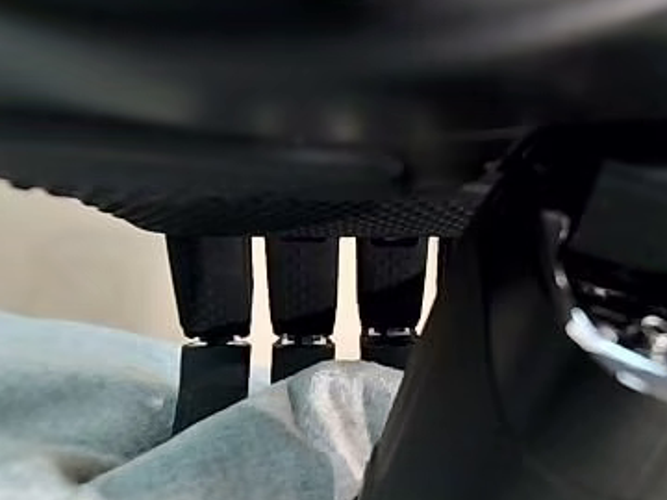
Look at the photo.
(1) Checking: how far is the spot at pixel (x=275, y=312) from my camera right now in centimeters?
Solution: 13.2 cm
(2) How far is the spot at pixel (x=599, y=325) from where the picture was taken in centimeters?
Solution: 6.3 cm
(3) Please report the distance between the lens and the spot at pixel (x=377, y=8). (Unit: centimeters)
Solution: 5.2 cm
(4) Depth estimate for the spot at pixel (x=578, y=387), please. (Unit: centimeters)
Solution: 6.2 cm
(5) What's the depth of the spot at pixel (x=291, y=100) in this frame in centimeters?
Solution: 5.8 cm
